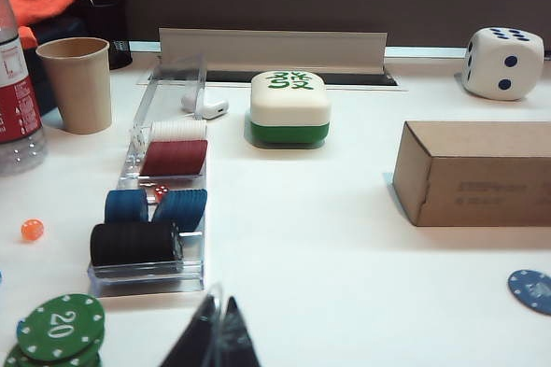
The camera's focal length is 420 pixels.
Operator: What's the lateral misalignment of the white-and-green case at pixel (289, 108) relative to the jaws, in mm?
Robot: It comes to 37mm to the right.
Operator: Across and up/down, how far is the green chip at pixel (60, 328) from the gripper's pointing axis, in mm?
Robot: Go 85mm to the left and 93mm down.
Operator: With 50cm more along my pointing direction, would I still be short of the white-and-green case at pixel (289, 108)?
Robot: no
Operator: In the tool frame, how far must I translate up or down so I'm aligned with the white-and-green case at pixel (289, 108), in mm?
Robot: Go 99mm down.
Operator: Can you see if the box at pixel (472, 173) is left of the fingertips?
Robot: no
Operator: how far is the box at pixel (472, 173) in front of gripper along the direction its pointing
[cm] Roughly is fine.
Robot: About 21cm.
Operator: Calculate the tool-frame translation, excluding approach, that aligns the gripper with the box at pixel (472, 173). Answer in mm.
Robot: The gripper should go 171mm to the right and 100mm down.
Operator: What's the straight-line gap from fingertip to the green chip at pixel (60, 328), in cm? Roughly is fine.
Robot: About 14cm from the green chip at pixel (60, 328).
